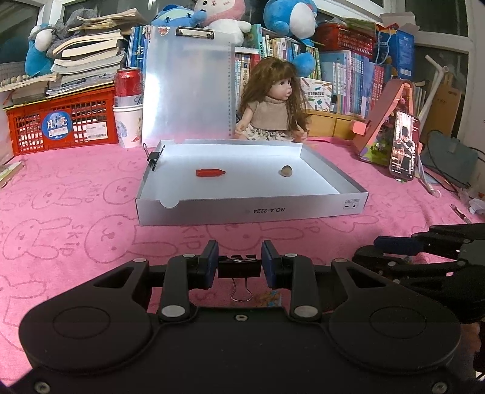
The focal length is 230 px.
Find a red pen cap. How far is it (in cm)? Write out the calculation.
Position in the image: (210, 173)
Endpoints: (195, 173), (225, 173)
Size in pixels = 225 − 195 = 30 px
Real size ≈ 4.7 cm
Depth = focal length × real size / size in pixels = 230 × 4.7 / 30 = 36.0 cm
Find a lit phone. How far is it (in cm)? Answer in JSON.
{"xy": [405, 145], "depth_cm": 43.1}
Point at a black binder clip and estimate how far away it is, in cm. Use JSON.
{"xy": [239, 268], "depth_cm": 12.6}
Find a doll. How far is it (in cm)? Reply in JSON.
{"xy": [273, 106], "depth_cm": 51.8}
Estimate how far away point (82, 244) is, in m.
0.191
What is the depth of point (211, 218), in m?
0.246
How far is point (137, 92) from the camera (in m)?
0.416
